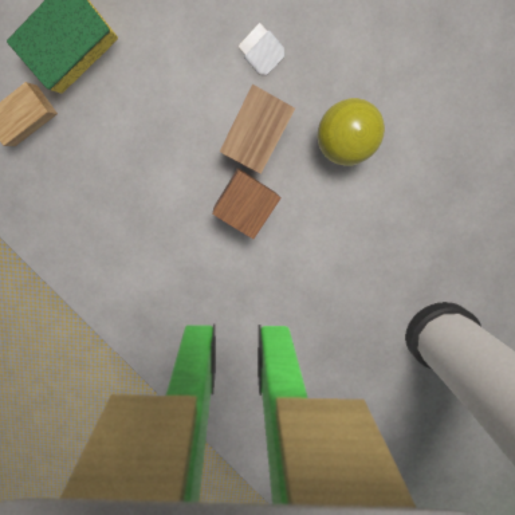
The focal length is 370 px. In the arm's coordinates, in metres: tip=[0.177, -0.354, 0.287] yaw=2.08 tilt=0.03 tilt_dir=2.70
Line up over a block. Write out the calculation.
Block: at (256, 129)
Where the gripper would land: (231, 214)
Gap right in the image ≈ 0.027 m
Gap up in the image ≈ 0.085 m
Image right, in the arm's axes = (cos(yaw), sin(yaw)) = (cos(2.08), sin(2.08)) = (-0.487, 0.873)
Image up, in the arm's axes = (-sin(yaw), cos(yaw)) = (-0.873, -0.487)
Move = gap right × image right + gap up × image up = 0.027 × (-0.487, 0.873) + 0.085 × (-0.873, -0.487) = (-0.087, -0.018) m
Target = tip + move = (0.177, -0.354) + (-0.087, -0.018) = (0.090, -0.372) m
Distance to move = √((-0.087)² + (-0.018)²) = 0.089 m
Lined up to begin with (within 0.02 m)? 0.089 ≥ 0.02, so no
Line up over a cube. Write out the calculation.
Cube: at (246, 204)
Where the gripper would land: (231, 214)
Gap right in the image ≈ 0.016 m
Gap up in the image ≈ 0.010 m
Image right, in the arm's axes = (cos(yaw), sin(yaw)) = (cos(2.08), sin(2.08)) = (-0.487, 0.873)
Image up, in the arm's axes = (-sin(yaw), cos(yaw)) = (-0.873, -0.487)
Move = gap right × image right + gap up × image up = 0.016 × (-0.487, 0.873) + 0.010 × (-0.873, -0.487) = (-0.017, 0.009) m
Target = tip + move = (0.177, -0.354) + (-0.017, 0.009) = (0.160, -0.345) m
Distance to move = √((-0.017)² + 0.009²) = 0.019 m
Lined up to begin with (within 0.02 m)? 0.019 < 0.02, so yes
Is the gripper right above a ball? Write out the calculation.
Ball: at (350, 132)
Where the gripper would land: (231, 214)
Gap right in the image ≈ 0.115 m
Gap up in the image ≈ 0.080 m
Image right, in the arm's axes = (cos(yaw), sin(yaw)) = (cos(2.08), sin(2.08)) = (-0.487, 0.873)
Image up, in the arm's axes = (-sin(yaw), cos(yaw)) = (-0.873, -0.487)
Move = gap right × image right + gap up × image up = 0.115 × (-0.487, 0.873) + 0.080 × (-0.873, -0.487) = (-0.126, 0.061) m
Target = tip + move = (0.177, -0.354) + (-0.126, 0.061) = (0.051, -0.293) m
Distance to move = √((-0.126)² + 0.061²) = 0.140 m
Lined up (within 0.02 m)? 0.140 ≥ 0.02, so no
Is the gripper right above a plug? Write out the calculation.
Plug: at (262, 50)
Where the gripper would land: (231, 214)
Gap right in the image ≈ 0.033 m
Gap up in the image ≈ 0.164 m
Image right, in the arm's axes = (cos(yaw), sin(yaw)) = (cos(2.08), sin(2.08)) = (-0.487, 0.873)
Image up, in the arm's axes = (-sin(yaw), cos(yaw)) = (-0.873, -0.487)
Move = gap right × image right + gap up × image up = 0.033 × (-0.487, 0.873) + 0.164 × (-0.873, -0.487) = (-0.159, -0.051) m
Target = tip + move = (0.177, -0.354) + (-0.159, -0.051) = (0.018, -0.405) m
Distance to move = √((-0.159)² + (-0.051)²) = 0.167 m
Lined up (within 0.02 m)? 0.167 ≥ 0.02, so no
